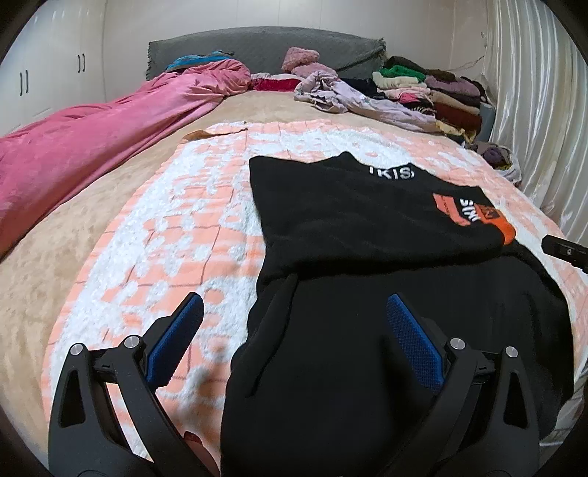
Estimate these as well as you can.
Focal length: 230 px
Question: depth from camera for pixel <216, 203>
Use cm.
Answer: Pixel <216, 203> appears at a camera distance of 25.3 centimetres.

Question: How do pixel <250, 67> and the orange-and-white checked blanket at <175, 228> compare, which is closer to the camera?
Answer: Of the orange-and-white checked blanket at <175, 228> and pixel <250, 67>, the one nearer the lens is the orange-and-white checked blanket at <175, 228>.

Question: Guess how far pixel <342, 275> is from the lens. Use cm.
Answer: Seen from the camera, pixel <342, 275> lies at a depth of 17.4 centimetres.

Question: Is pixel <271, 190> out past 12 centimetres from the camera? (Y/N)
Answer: Y

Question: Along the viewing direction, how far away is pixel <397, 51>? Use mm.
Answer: The distance between the lens and pixel <397, 51> is 1477 millimetres.

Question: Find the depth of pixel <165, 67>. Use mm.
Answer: The camera sees pixel <165, 67> at a depth of 1361 millimetres.

